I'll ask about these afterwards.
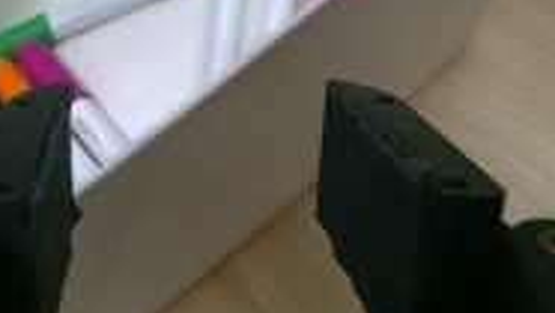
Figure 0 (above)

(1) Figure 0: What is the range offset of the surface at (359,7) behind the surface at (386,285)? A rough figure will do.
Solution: 83 mm
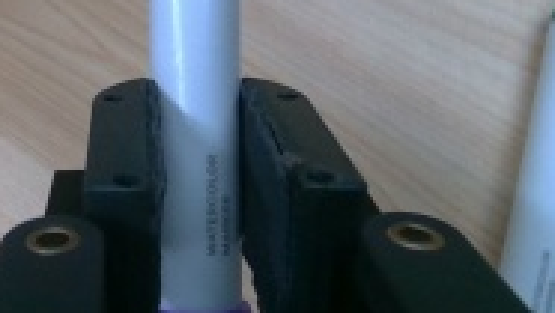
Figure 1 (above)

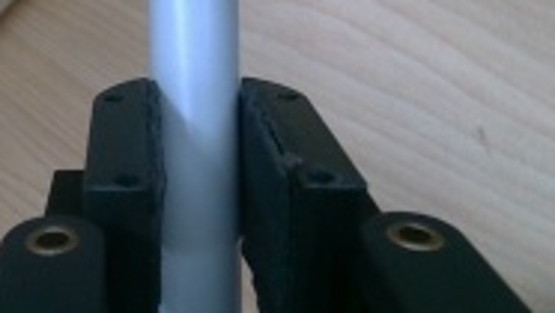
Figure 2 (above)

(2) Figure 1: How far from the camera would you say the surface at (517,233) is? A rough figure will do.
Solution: 165 mm
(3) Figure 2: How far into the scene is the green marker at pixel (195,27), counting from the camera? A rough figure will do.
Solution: 96 mm
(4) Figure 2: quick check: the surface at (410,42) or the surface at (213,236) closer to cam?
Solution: the surface at (213,236)
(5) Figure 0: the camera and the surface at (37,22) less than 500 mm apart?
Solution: yes
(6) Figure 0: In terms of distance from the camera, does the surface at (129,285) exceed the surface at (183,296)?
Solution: no
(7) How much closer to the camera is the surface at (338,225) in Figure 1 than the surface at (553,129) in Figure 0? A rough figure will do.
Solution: 213 mm
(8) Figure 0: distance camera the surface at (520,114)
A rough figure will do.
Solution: 296 mm
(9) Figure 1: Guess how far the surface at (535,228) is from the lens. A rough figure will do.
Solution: 163 mm
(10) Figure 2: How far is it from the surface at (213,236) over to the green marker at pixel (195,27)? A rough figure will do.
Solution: 31 mm
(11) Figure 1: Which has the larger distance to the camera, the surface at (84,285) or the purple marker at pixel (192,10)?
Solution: the purple marker at pixel (192,10)
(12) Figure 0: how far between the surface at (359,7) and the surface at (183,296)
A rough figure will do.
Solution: 150 mm
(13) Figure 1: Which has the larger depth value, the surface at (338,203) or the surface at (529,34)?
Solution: the surface at (529,34)
